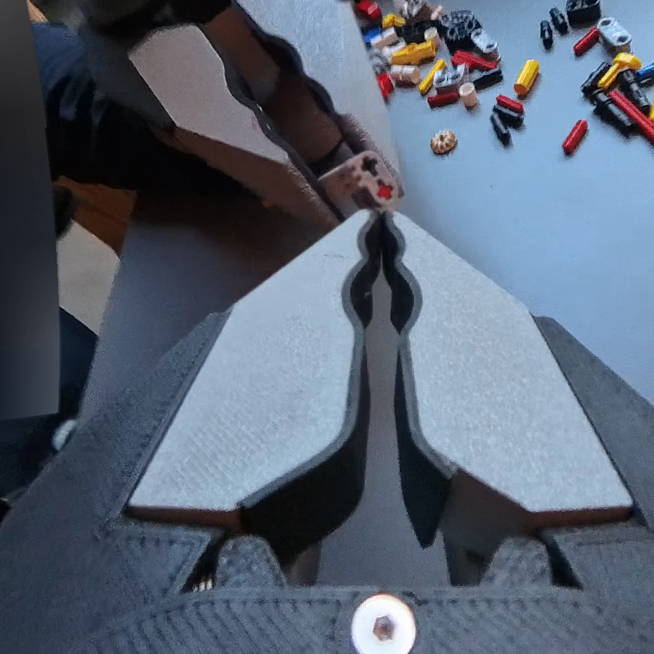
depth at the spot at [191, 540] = 7 centimeters
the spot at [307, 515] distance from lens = 7 centimeters
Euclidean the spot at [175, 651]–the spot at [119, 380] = 23 centimeters
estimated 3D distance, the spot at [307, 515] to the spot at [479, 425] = 3 centimeters
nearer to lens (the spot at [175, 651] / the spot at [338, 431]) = the spot at [175, 651]
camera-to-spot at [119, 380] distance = 27 centimeters
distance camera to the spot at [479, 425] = 8 centimeters
